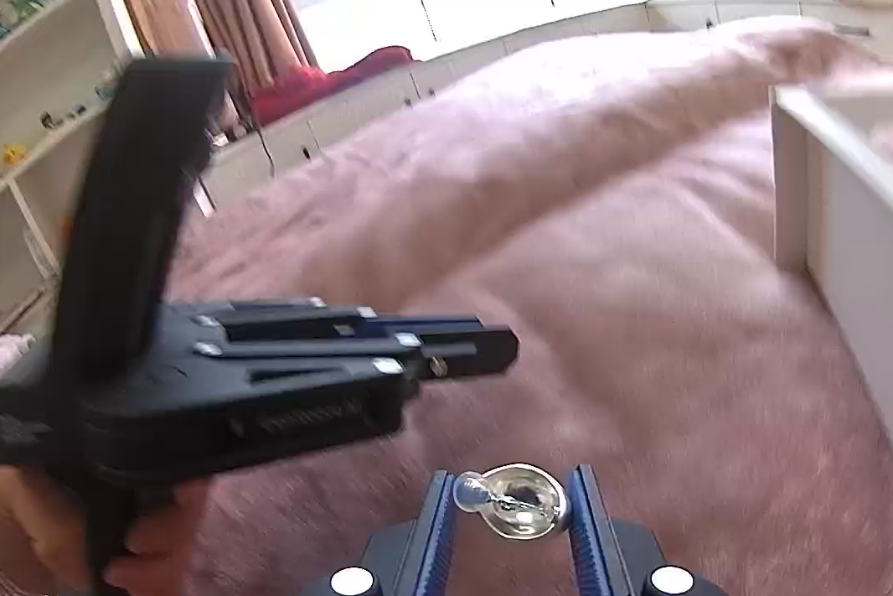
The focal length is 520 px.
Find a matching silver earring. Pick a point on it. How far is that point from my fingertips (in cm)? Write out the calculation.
Where the fingertips would meet: pixel (518, 493), depth ≈ 12.9 cm
Matching silver earring: pixel (518, 508), depth ≈ 12.2 cm
Forward = object depth − fingertip depth = 12.2 − 12.9 = -0.7 cm
Right of the fingertips ≈ 0.0 cm
Down from the fingertips ≈ 0.2 cm
Straight-line distance = √(forward² + right² + down²) = √((-0.7)² + 0.0² + 0.2²) = 0.7 cm
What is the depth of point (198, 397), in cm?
9.8
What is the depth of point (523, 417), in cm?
21.6
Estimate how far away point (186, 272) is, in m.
0.639
